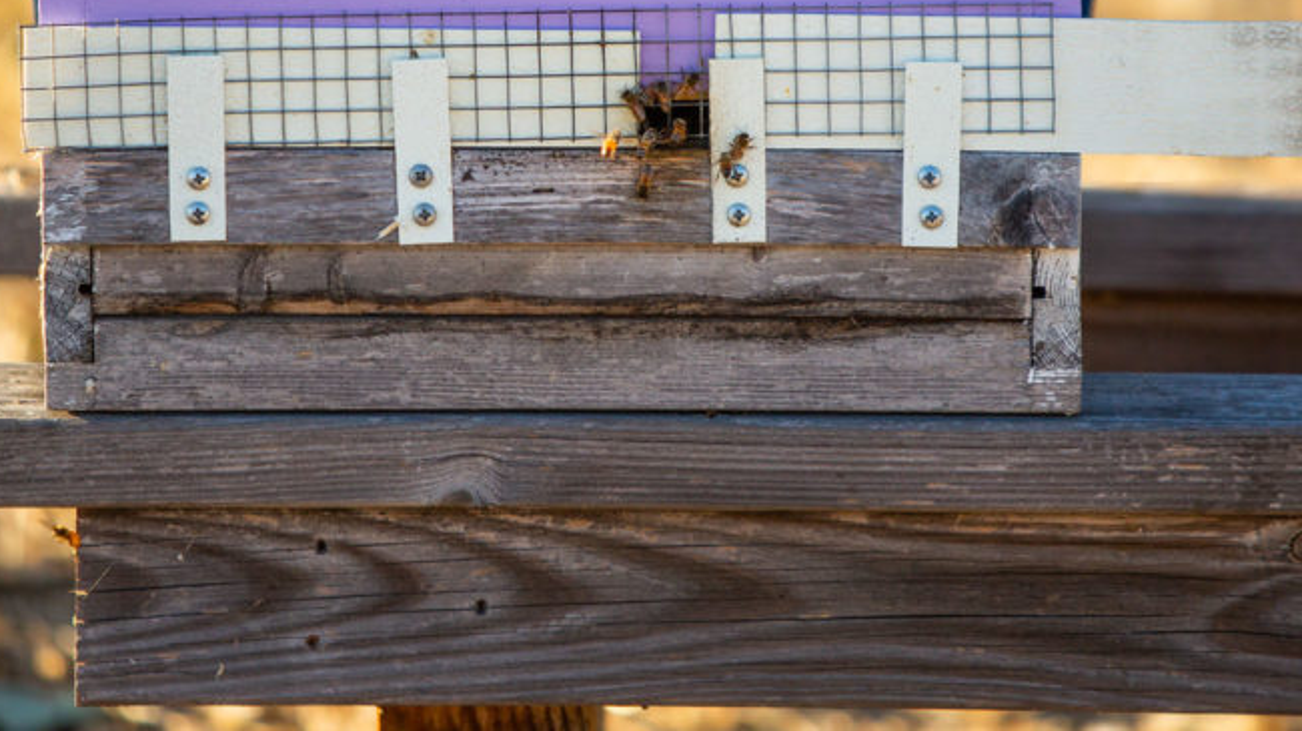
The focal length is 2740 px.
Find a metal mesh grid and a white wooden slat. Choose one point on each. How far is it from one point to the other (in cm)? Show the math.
Metal mesh grid: pixel (543, 69), depth ~ 108.6 cm
White wooden slat: pixel (197, 149), depth ~ 107.9 cm
Gap in the image plane ~ 14.0 cm
Depth gap = 108.6 - 107.9 = 0.7 cm
Straight-line distance = sqrt(gap in the image plane**2 + depth gap**2) = sqrt(14.0**2 + 0.7**2) = 14.0 cm
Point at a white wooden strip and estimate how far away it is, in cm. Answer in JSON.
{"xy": [323, 85], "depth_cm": 108.5}
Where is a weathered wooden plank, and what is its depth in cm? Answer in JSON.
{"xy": [565, 197], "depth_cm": 109.1}
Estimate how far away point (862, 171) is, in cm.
109.0
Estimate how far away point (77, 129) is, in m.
1.079
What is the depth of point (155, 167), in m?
1.084
